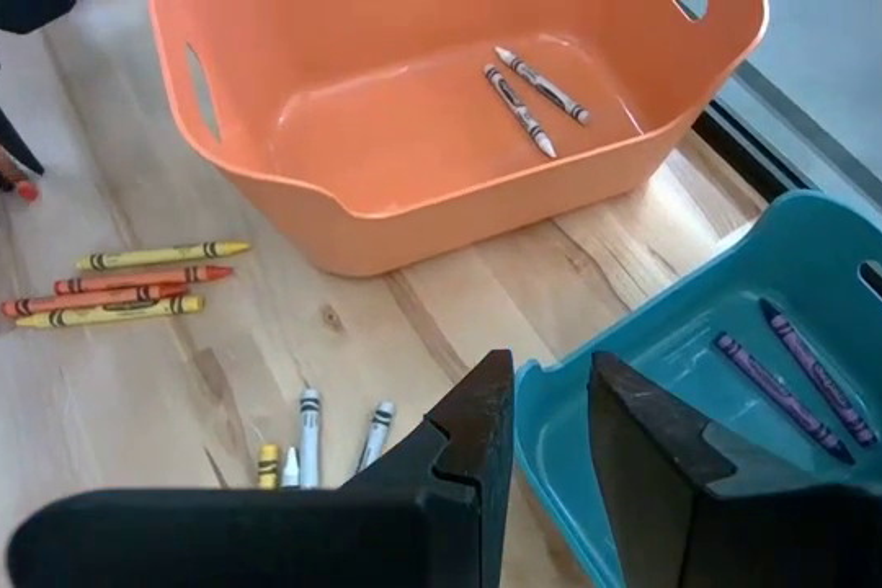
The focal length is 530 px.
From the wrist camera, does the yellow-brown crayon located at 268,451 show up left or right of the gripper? left
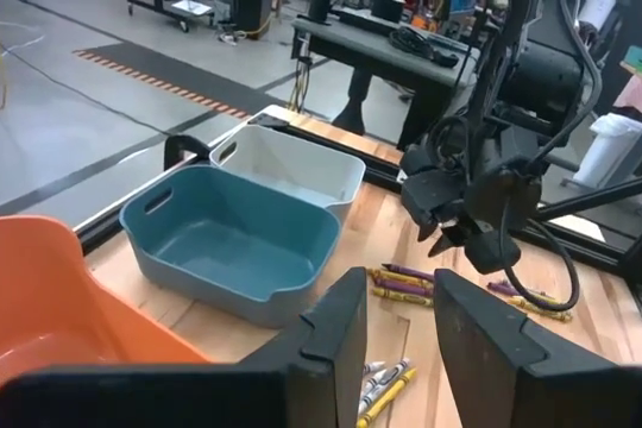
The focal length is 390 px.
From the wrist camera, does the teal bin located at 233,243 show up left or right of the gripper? left
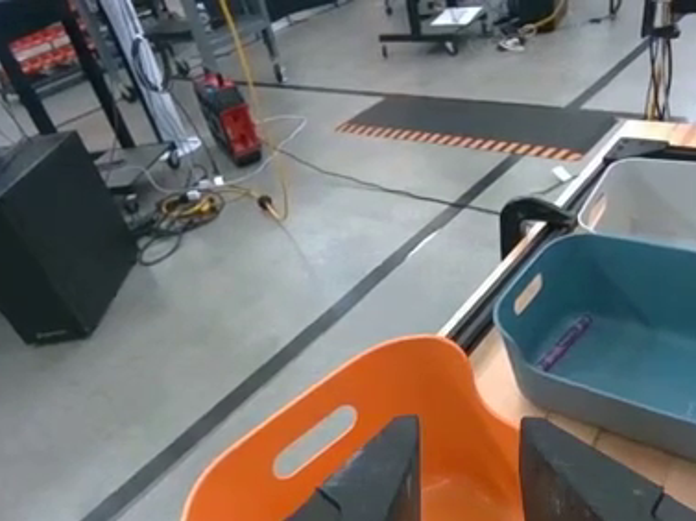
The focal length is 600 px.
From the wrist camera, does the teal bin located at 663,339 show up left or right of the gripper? right
